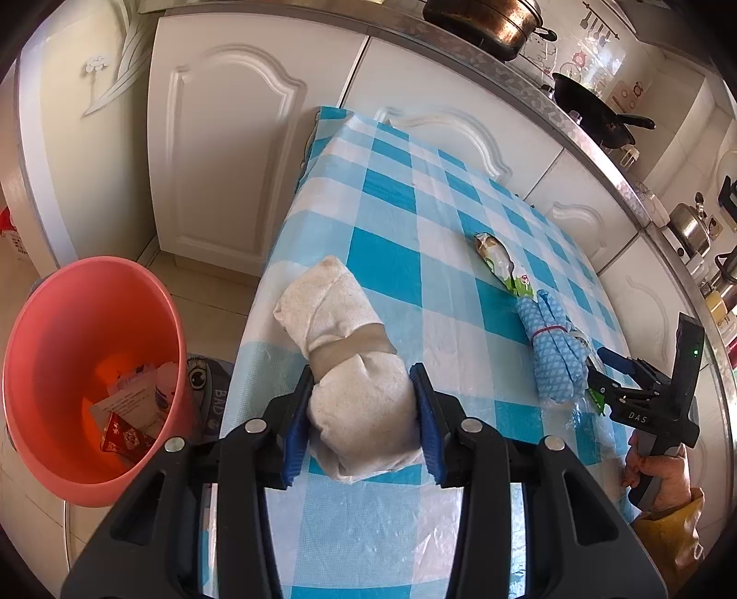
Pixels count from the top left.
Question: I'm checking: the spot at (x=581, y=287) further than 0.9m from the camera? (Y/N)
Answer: N

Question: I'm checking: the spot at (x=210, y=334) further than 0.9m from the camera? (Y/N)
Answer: N

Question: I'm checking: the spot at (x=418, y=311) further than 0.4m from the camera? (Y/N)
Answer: N

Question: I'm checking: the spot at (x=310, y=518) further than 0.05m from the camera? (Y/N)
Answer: Y

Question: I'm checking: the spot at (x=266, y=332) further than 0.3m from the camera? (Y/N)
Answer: N

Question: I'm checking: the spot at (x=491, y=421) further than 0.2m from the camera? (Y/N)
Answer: N

